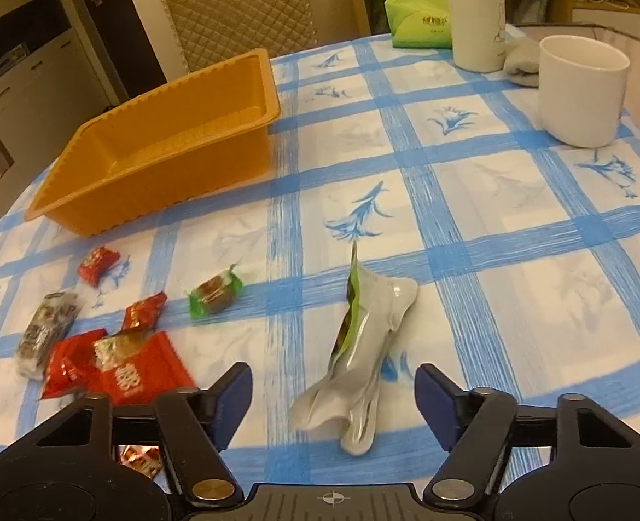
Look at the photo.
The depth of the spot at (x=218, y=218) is 35 centimetres.
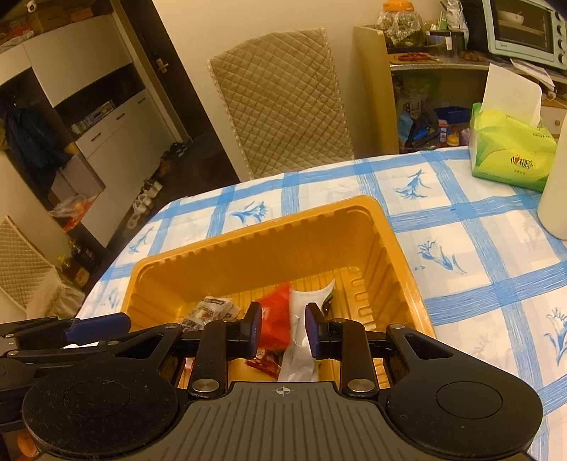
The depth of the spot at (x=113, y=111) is 185 centimetres.
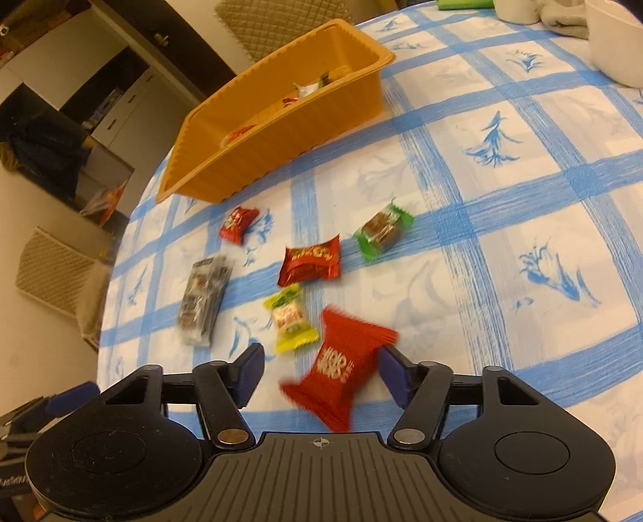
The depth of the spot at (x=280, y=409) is 19 centimetres.
